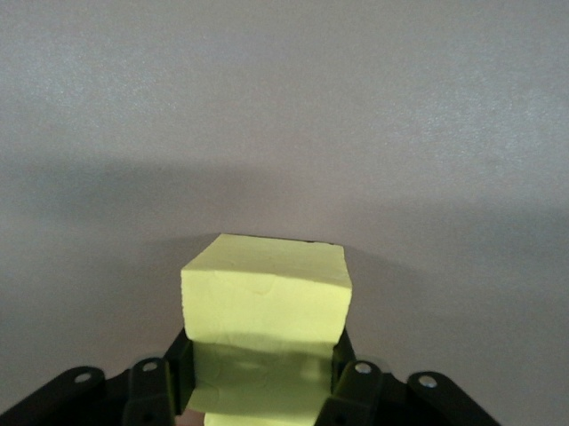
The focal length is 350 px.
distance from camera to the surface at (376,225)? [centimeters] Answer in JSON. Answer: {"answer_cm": 18.3}
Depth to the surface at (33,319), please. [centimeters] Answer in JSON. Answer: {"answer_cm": 20.2}
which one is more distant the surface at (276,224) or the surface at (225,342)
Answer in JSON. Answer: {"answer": "surface at (276,224)"}
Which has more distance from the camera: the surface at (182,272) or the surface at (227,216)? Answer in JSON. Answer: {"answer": "surface at (227,216)"}
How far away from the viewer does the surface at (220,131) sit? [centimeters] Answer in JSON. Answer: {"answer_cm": 17.8}
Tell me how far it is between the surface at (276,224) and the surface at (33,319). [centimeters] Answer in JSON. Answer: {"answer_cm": 15.6}
